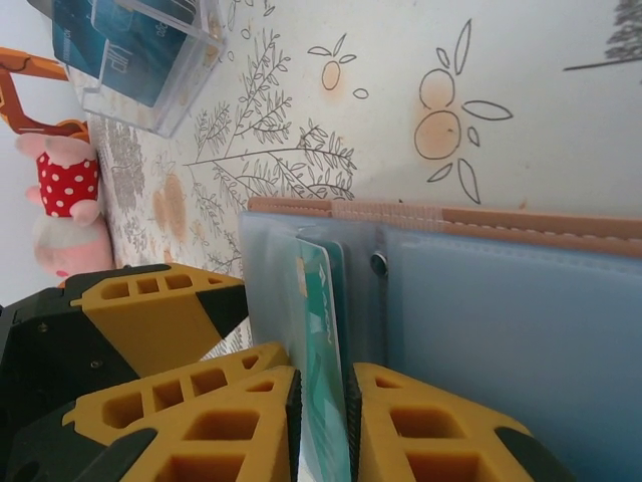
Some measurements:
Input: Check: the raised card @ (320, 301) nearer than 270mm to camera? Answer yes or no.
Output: yes
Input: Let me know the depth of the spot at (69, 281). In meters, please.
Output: about 0.155m
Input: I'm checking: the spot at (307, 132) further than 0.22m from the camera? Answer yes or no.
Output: no
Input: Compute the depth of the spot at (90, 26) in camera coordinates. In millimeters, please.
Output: about 186mm
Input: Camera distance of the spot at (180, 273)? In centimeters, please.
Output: about 16.6cm
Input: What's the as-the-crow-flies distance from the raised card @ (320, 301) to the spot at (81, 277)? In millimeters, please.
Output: about 107mm
